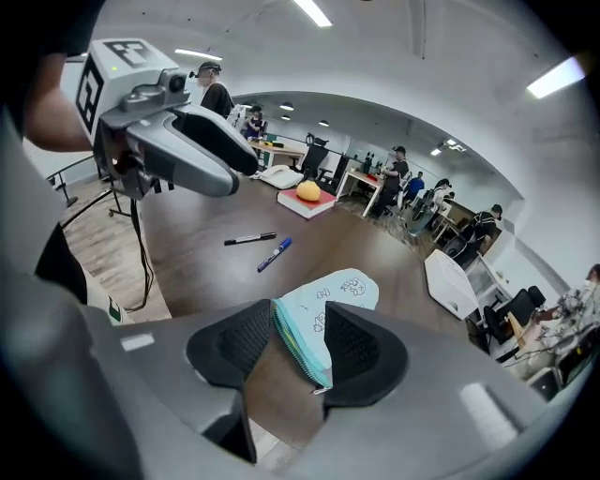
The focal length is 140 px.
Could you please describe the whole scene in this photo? A fisheye view looks past dark gripper jaws at a brown table, where a pale blue zippered pouch, some pens and a yellow object on a red and white item are laid out. A second handheld gripper with black and white markers is raised at the left. Behind the table, several people are standing or working at desks in a bright, white-walled room.
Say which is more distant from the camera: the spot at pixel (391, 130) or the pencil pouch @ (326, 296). Looks like the spot at pixel (391, 130).
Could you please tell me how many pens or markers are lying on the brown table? Two pens or markers
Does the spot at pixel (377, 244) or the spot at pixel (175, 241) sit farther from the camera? The spot at pixel (377, 244) is the farther one.
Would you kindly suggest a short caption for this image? A gripper reaches for a light-coloured zippered pouch on a table in a busy workspace.
